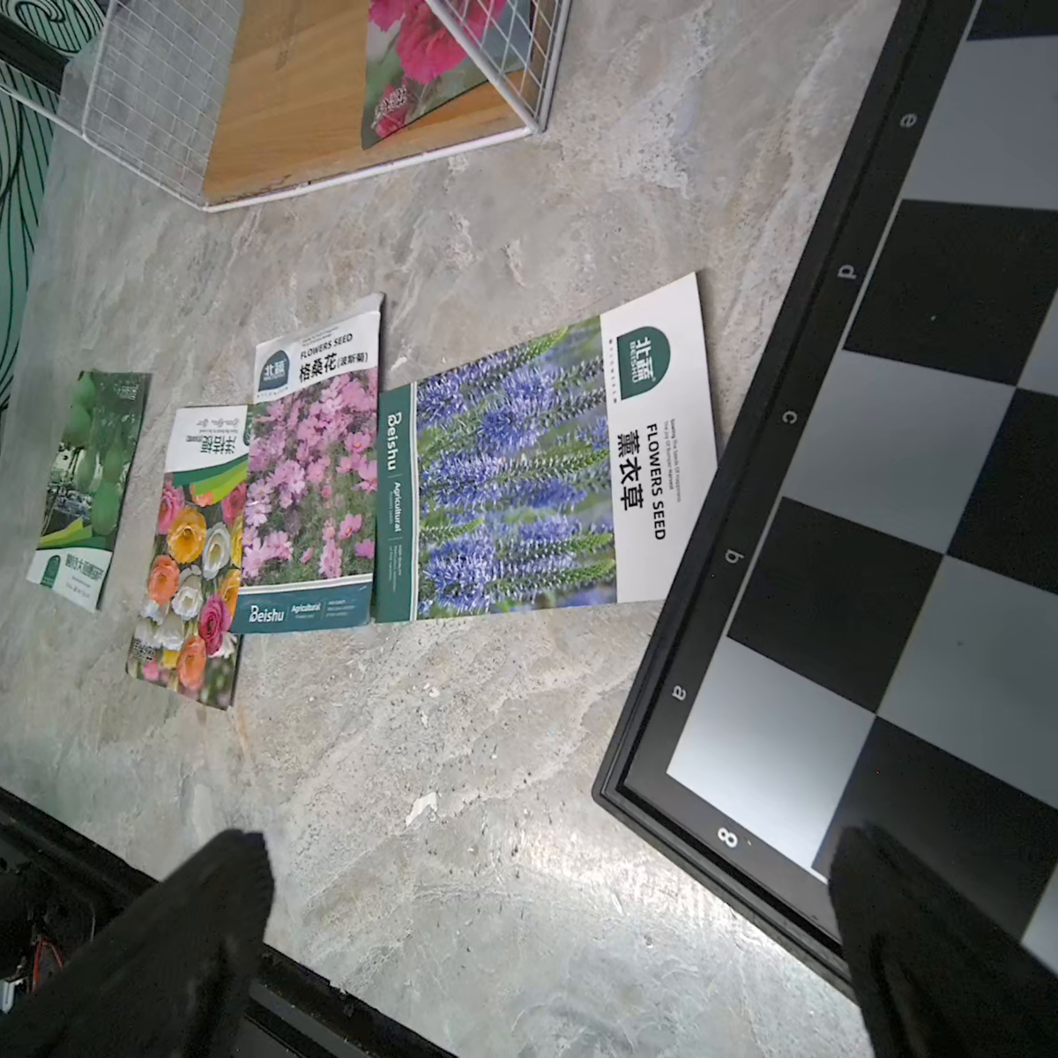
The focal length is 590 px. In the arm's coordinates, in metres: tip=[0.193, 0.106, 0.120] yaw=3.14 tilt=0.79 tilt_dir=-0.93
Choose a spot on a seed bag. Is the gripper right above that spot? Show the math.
Seed bag: pixel (411, 64)
Going straight down, the gripper lands at: (694, 756)
Offset right in the picture ≈ -0.153 m
Offset up in the picture ≈ 0.306 m
Picture right, in the arm's axes = (cos(yaw), sin(yaw)) = (cos(3.14), sin(3.14)) = (-1.000, 0.002)
Picture up, in the arm's axes = (-sin(yaw), cos(yaw)) = (-0.002, -1.000)
Move = offset right · picture right + offset up · picture up = -0.153 · (-1.000, 0.002) + 0.306 · (-0.002, -1.000) = (0.152, -0.306) m
New position = tip + move = (0.193, 0.106) + (0.152, -0.306) = (0.345, -0.200) m
Distance to move = √(0.152² + (-0.306)²) = 0.342 m
Lined up (within 0.02 m)? 0.342 ≥ 0.02, so no
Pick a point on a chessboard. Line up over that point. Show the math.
Chessboard: pixel (1050, 549)
Going straight down, the gripper lands at: (694, 756)
Offset right in the picture ≈ 0.081 m
Offset up in the picture ≈ 0.051 m
Picture right, in the arm's axes = (cos(yaw), sin(yaw)) = (cos(3.14), sin(3.14)) = (-1.000, 0.002)
Picture up, in the arm's axes = (-sin(yaw), cos(yaw)) = (-0.002, -1.000)
Move = offset right · picture right + offset up · picture up = 0.081 · (-1.000, 0.002) + 0.051 · (-0.002, -1.000) = (-0.081, -0.051) m
New position = tip + move = (0.193, 0.106) + (-0.081, -0.051) = (0.112, 0.055) m
Distance to move = √((-0.081)² + (-0.051)²) = 0.096 m
Already lined up (within 0.02 m)? 0.096 ≥ 0.02, so no
